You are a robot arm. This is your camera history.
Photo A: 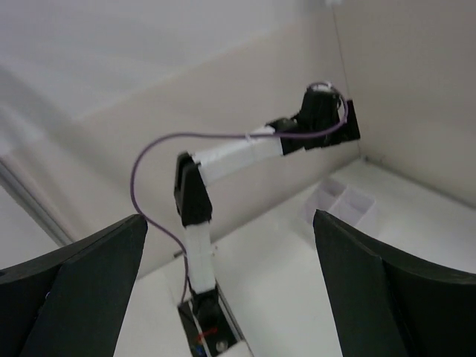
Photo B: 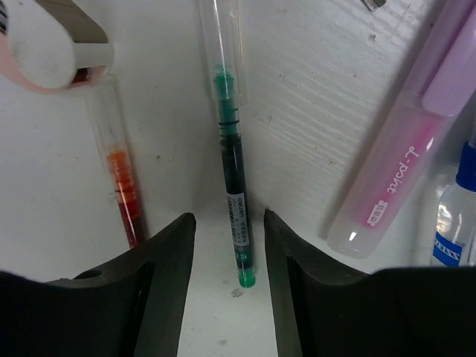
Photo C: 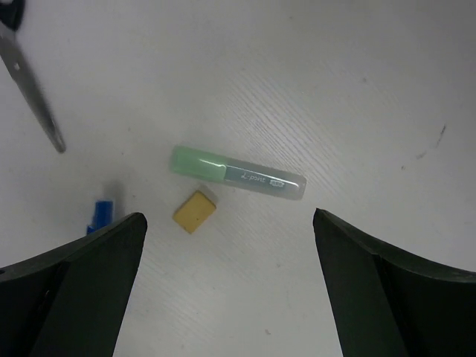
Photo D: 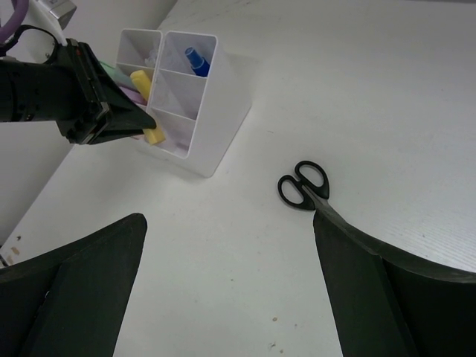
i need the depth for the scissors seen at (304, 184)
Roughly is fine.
About 38cm from the camera.
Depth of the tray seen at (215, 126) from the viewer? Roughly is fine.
Approximately 41cm.
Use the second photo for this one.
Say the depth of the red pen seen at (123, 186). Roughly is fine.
15cm.
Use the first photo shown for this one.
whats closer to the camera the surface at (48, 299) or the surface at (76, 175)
The surface at (48, 299), by the look of it.
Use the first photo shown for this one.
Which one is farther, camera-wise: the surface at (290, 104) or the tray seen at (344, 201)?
Farther: the surface at (290, 104)
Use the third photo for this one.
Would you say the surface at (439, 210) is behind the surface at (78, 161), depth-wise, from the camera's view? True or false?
true
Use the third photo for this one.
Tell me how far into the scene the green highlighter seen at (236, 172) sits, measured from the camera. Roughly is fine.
Approximately 25cm.
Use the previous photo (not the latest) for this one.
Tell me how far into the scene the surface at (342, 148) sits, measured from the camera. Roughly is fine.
The surface at (342, 148) sits about 27cm away.
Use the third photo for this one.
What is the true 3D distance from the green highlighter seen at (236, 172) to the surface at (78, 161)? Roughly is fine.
Looks like 13cm.
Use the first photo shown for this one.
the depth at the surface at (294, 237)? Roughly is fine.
The camera is 93cm from the surface at (294, 237).
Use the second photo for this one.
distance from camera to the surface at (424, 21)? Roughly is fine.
The camera is 11cm from the surface at (424, 21).
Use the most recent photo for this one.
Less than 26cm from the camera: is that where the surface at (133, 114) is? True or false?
false
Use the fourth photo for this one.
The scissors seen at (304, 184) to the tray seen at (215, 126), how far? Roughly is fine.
14cm or so.
